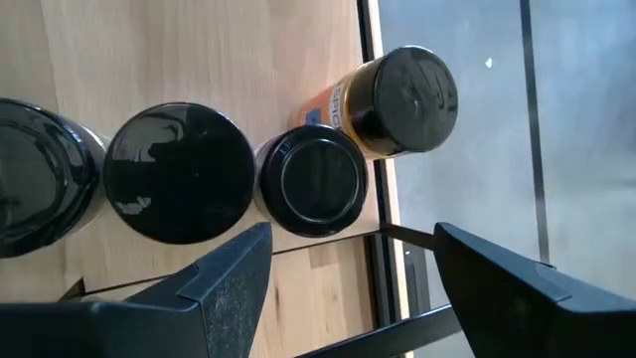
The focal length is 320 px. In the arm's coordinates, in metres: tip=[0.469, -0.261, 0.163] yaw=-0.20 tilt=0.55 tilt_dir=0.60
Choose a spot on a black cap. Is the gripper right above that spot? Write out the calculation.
Black cap: at (180, 170)
Where the gripper would land: (333, 228)
Error right in the picture ≈ -0.055 m
Error up in the picture ≈ 0.020 m
Picture right, in the arm's axes = (cos(yaw), sin(yaw)) = (cos(-0.20), sin(-0.20)) = (0.980, -0.199)
Picture up, in the arm's axes = (-sin(yaw), cos(yaw)) = (0.199, 0.980)
Move = error right × picture right + error up × picture up = -0.055 × (0.980, -0.199) + 0.020 × (0.199, 0.980) = (-0.050, 0.031) m
New position = tip + move = (0.469, -0.261) + (-0.050, 0.031) = (0.419, -0.230) m
Length of the move = √((-0.050)² + 0.031²) = 0.059 m
Lined up (within 0.02 m)? 0.059 ≥ 0.02, so no
